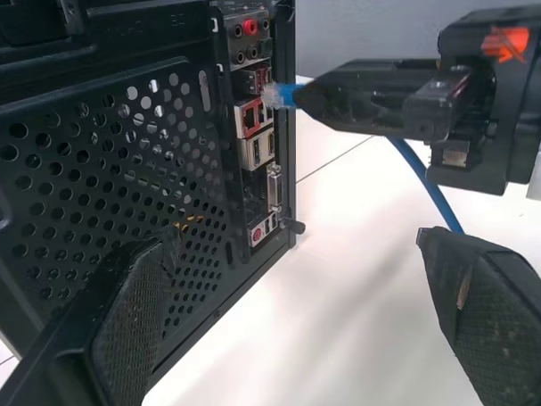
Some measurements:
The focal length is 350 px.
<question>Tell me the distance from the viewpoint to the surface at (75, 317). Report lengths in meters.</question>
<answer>0.061 meters</answer>
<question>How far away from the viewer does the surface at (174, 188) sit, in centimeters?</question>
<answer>17.2 centimeters</answer>
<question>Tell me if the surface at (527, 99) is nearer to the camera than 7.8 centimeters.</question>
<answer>no</answer>
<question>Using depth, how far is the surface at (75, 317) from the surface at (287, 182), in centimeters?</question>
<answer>20.6 centimeters</answer>
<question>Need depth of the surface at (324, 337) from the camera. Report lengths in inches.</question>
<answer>9.0 inches</answer>
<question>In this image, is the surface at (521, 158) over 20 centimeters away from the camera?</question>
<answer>no</answer>
